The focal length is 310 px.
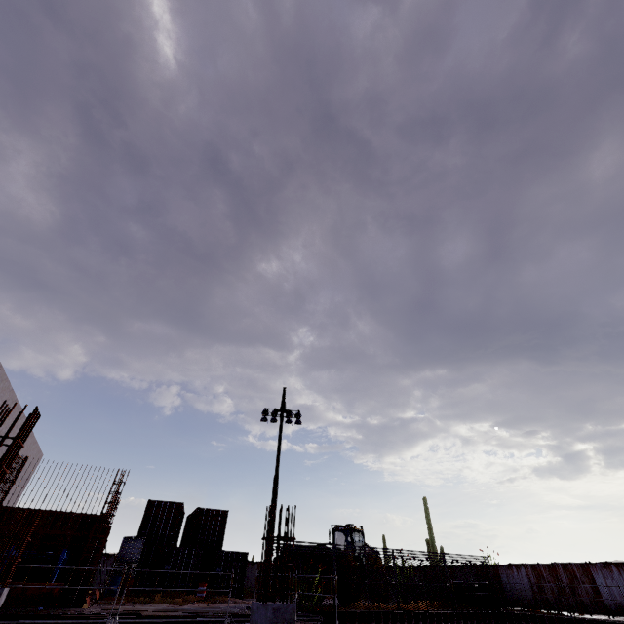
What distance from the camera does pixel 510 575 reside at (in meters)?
21.1

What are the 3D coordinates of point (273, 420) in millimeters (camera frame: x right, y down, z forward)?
(-2573, 7263, 20844)

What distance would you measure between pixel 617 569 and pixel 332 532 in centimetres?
1648

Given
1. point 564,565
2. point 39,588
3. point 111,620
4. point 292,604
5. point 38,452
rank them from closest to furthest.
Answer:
point 292,604, point 111,620, point 39,588, point 564,565, point 38,452

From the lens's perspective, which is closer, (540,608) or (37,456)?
(540,608)

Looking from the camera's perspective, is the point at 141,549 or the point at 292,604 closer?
the point at 292,604

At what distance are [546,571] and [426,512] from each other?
67.2 ft

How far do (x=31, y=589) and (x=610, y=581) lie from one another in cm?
2763

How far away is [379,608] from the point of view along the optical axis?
53.8 feet

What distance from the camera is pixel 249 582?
27.7 metres

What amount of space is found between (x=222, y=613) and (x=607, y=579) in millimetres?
20447

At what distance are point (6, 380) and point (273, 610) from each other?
91.5 feet

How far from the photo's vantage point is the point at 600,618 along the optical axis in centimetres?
1638

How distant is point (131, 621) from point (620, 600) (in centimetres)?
2169

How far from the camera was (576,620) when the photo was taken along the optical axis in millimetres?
15875

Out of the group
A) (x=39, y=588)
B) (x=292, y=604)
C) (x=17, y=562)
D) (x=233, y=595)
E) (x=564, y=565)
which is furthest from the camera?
(x=233, y=595)

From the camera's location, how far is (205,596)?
1958 cm

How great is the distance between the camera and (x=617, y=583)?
658 inches

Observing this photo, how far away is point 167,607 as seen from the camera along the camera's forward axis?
45.9 ft

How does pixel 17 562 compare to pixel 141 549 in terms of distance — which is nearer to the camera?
pixel 17 562

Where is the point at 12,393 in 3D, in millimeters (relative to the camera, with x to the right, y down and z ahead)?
(-23423, 6360, 24375)

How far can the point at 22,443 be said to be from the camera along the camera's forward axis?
211 inches

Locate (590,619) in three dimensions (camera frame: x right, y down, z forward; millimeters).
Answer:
(14212, 15706, 15930)
